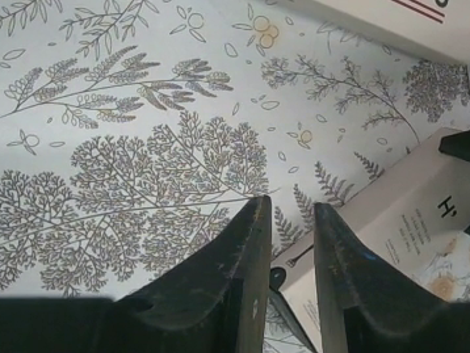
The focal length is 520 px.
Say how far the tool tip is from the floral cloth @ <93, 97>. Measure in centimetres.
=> 14.3
